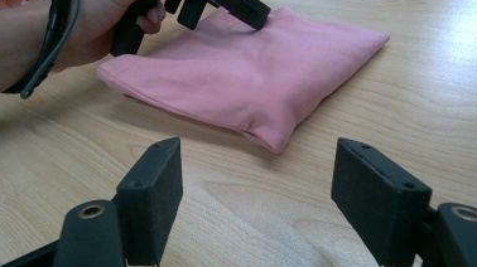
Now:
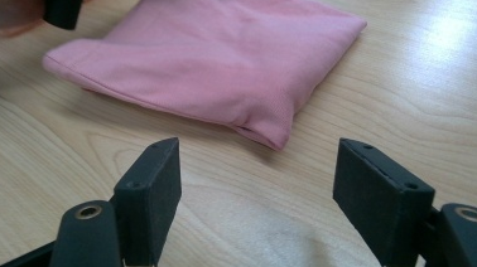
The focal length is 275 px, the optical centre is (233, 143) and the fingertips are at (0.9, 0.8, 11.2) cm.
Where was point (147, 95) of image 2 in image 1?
[170, 101]
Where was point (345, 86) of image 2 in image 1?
[359, 87]
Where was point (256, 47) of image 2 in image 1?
[269, 62]
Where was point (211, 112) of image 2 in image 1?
[220, 117]
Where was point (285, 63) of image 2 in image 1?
[290, 76]
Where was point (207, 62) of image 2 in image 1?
[223, 75]
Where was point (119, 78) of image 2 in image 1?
[151, 86]
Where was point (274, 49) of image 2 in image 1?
[283, 64]
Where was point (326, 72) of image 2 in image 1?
[337, 80]
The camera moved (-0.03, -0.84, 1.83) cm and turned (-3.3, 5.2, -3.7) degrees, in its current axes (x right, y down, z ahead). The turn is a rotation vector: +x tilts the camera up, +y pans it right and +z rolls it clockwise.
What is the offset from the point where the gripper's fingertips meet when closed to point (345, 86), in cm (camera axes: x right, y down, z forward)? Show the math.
Match in image 1: (359, 87)
Lens distortion: small
Without the rotation = (359, 87) rotated by (3.3, -5.2, 3.7) degrees = (335, 80)
Parallax in x = 335 - 345 = -10 px
Pixels from centre = 335 - 233 = 102 px
Depth = (focal length · move right - pixels from centre · move ahead) / parallax = (275 · (-0.03) - 102 · 1.83) / (-10) = (-8.25 - 186.66) / (-10) = -194.91 / (-10) = 19.5 cm
Right of the camera = (x - centre x) · depth / focal length = (345 - 233) · 19.5 / 275 = 7.9 cm
Down from the camera = (y - centre y) · depth / focal length = (86 - 143) · 19.5 / 275 = -4.0 cm
Offset = (right, down, depth) - fingertips = (7.9, -4.0, 19.5) - (0.9, 0.8, 11.2) = (7.0, -4.8, 8.3) cm
Is that point where the fingertips would close? no
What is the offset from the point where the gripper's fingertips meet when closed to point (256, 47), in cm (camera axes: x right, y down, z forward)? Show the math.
Match in image 1: (269, 62)
Lens distortion: small
Without the rotation = (269, 62) rotated by (3.3, -5.2, 3.7) degrees = (250, 47)
Parallax in x = 250 - 256 = -6 px, too small to triangulate
Depth by eye ≈ 18.1 cm
Right of the camera = (x - centre x) · depth / focal length = (256 - 233) · 18.1 / 275 = 1.5 cm
Down from the camera = (y - centre y) · depth / focal length = (47 - 143) · 18.1 / 275 = -6.3 cm
Offset = (right, down, depth) - fingertips = (1.5, -6.3, 18.1) - (0.9, 0.8, 11.2) = (0.6, -7.1, 6.9) cm
Is that point where the fingertips would close? no
